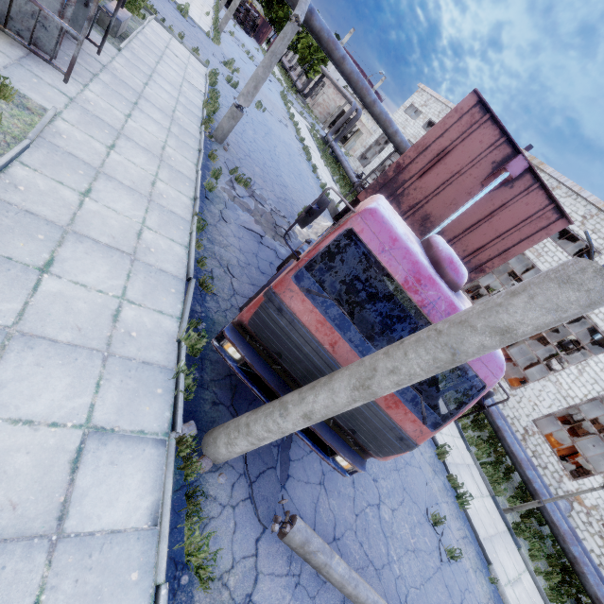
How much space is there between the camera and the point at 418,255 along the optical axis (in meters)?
3.69

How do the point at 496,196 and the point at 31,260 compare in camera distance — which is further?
the point at 496,196

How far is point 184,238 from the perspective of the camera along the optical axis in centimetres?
677

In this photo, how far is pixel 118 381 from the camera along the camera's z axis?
158 inches

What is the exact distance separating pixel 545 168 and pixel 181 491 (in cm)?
2638

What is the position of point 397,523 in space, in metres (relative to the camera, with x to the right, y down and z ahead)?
(2.02, 4.67, 6.40)

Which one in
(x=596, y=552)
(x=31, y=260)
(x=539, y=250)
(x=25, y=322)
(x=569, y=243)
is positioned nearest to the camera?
(x=25, y=322)

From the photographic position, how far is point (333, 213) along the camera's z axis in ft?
58.2

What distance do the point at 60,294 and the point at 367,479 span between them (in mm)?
6563

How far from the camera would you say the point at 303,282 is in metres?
3.67

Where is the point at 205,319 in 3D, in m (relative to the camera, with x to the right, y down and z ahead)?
(-1.85, 0.34, 5.80)

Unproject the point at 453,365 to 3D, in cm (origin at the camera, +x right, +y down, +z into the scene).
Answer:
(127, 53, 254)

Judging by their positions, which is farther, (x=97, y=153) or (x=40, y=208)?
(x=97, y=153)

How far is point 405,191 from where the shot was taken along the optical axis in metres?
6.32

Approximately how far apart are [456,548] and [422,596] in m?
1.80

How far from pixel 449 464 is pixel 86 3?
1667 centimetres

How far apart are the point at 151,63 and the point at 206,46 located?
39.2 feet

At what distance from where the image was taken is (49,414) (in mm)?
3317

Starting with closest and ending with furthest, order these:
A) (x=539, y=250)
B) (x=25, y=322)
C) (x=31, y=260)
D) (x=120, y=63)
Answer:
(x=25, y=322) < (x=31, y=260) < (x=120, y=63) < (x=539, y=250)

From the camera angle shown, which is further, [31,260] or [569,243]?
[569,243]

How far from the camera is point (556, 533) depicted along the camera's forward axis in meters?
10.9

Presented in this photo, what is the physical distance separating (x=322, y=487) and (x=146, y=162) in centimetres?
822

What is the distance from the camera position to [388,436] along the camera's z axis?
399 cm
